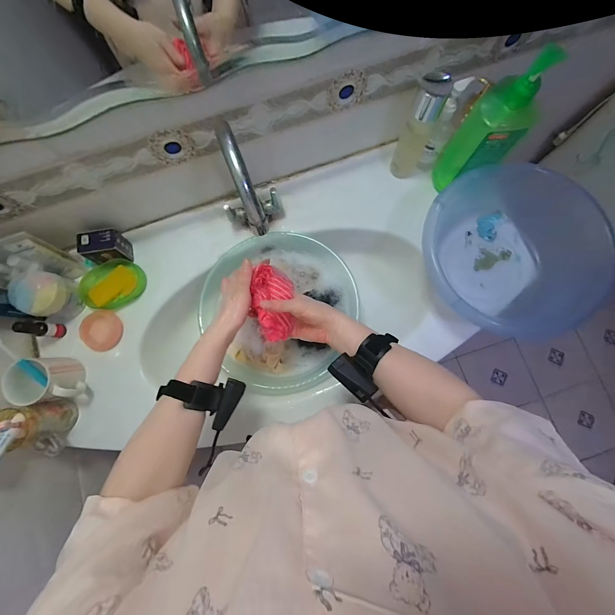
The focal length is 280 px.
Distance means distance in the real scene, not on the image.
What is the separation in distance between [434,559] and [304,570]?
84 millimetres

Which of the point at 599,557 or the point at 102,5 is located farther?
the point at 102,5

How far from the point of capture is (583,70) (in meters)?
0.690

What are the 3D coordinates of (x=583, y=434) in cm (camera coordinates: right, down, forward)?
(123.2, 56.7, 125.5)

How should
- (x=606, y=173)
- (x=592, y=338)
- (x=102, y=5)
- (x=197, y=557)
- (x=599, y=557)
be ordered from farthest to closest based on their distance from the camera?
(x=592, y=338), (x=606, y=173), (x=102, y=5), (x=197, y=557), (x=599, y=557)

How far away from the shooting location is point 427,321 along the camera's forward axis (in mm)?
577

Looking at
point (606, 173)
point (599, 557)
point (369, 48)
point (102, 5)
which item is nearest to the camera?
point (599, 557)

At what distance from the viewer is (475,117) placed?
46.6 cm

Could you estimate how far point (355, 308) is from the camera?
1.912 feet

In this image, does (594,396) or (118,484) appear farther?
(594,396)

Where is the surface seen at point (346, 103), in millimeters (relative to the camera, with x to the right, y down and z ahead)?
(68, -350, 482)

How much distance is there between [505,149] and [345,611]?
635mm

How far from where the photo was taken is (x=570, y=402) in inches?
49.66

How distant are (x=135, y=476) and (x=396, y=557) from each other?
10.93 inches

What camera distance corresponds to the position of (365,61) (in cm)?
42.3

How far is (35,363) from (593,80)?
53.55 inches

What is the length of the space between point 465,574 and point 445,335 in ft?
1.476

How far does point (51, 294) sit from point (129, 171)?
0.899ft

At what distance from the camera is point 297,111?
470 mm

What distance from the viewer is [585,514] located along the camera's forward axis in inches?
7.10

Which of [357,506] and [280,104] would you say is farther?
[280,104]

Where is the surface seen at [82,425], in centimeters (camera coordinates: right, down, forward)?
(-45.6, 24.0, 57.2)

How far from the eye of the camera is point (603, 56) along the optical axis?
25.90 inches
